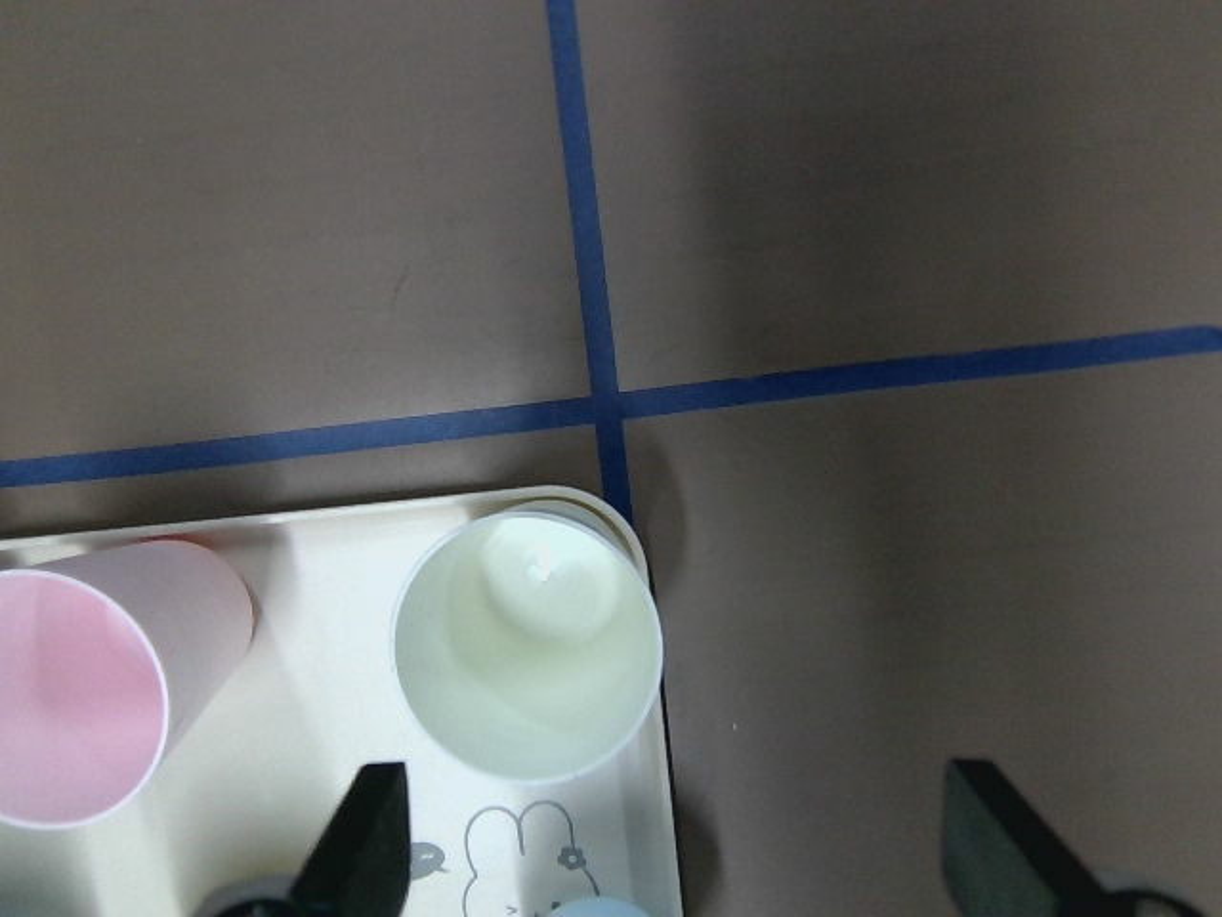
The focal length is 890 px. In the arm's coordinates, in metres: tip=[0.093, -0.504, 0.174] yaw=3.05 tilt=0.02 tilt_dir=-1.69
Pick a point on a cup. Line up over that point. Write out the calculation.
Cup: at (96, 698)
Spot straight below the gripper: (652, 573)
Gap right in the picture ≈ -0.191 m
Gap up in the picture ≈ -0.032 m
Picture right, in the arm's axes = (cos(yaw), sin(yaw)) = (cos(3.05), sin(3.05)) = (-0.996, 0.091)
Picture up, in the arm's axes = (-sin(yaw), cos(yaw)) = (-0.091, -0.996)
Move = gap right × picture right + gap up × picture up = -0.191 × (-0.996, 0.091) + (-0.032) × (-0.091, -0.996) = (0.193, 0.014) m
Target = tip + move = (0.093, -0.504) + (0.193, 0.014) = (0.286, -0.490) m
Length of the move = √(0.193² + 0.014²) = 0.194 m
Lined up before moving (within 0.02 m)? 0.194 ≥ 0.02, so no
